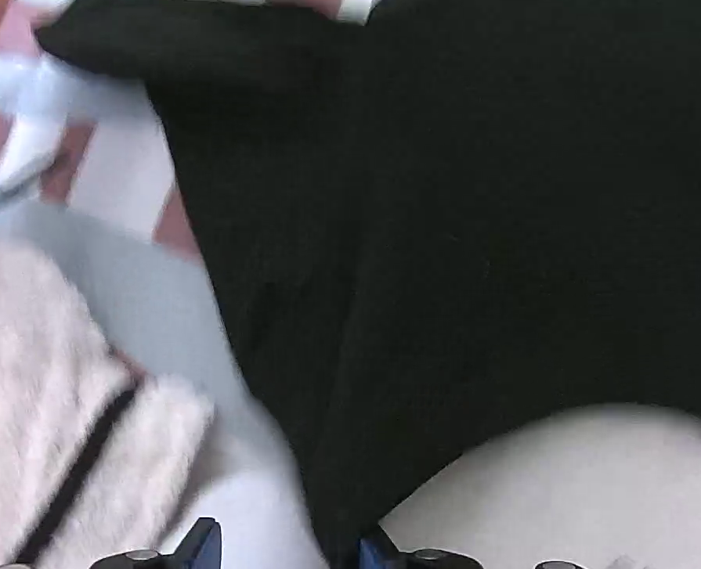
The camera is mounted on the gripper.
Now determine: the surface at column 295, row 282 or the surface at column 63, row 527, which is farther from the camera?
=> The surface at column 295, row 282
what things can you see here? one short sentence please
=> there's a big piece of black fabric, a fluffy pale cloth with a dark stripe, a pale surface, some red and white stripes behind, and bits of the gripper at the bottom edge.
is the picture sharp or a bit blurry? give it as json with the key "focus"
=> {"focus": "a bit blurry"}
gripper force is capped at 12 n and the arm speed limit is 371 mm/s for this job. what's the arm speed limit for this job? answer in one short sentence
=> the arm speed limit is 371 mm/s.
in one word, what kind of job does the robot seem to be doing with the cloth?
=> folding
